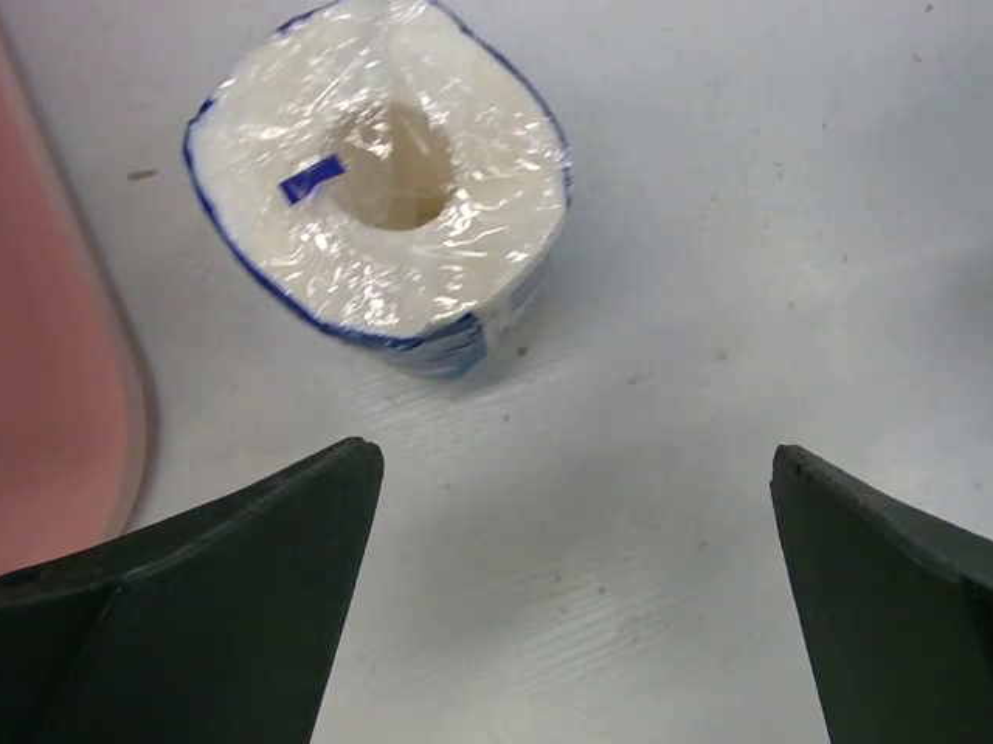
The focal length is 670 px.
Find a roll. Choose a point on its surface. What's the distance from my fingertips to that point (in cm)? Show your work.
Where the fingertips would meet: at (572, 457), depth ~ 14.9 cm
Roll: at (377, 143), depth ~ 19.5 cm
Forward = object depth - fingertip depth = 19.5 - 14.9 = 4.6 cm
Right of the fingertips ~ -5.8 cm
Down from the fingertips ~ -8.6 cm
Distance = sqrt(forward**2 + right**2 + down**2) = sqrt(4.6**2 + (-5.8)**2 + (-8.6)**2) = 11.3 cm
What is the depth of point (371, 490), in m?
0.147
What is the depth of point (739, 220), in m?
0.328
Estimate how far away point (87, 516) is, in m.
0.257
